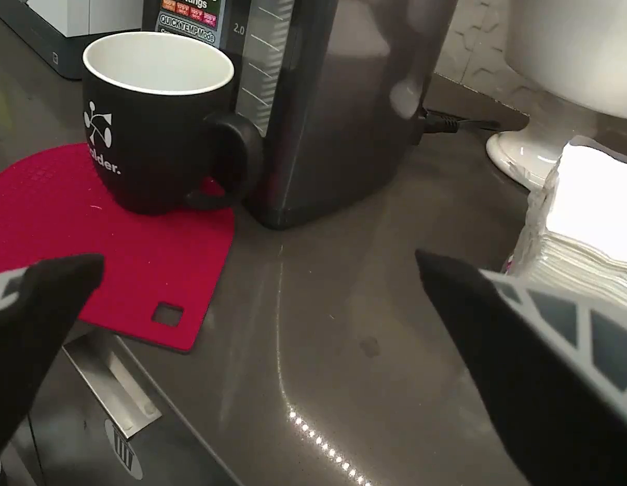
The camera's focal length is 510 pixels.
closest to cam between point 404,98 and point 245,158?
point 245,158
closest to cam between point 129,109 and point 372,324?
point 129,109
How far is point 612,210 from where the picture was taken? (in inches)
11.9 in
Camera-to-point 562,202 range? (in inches)
11.9 in
What is the direct line distance between point 129,109 and point 404,98? (in inches)
7.9 in
Distance of point 419,26 from the lens? (in inches)
12.9 in
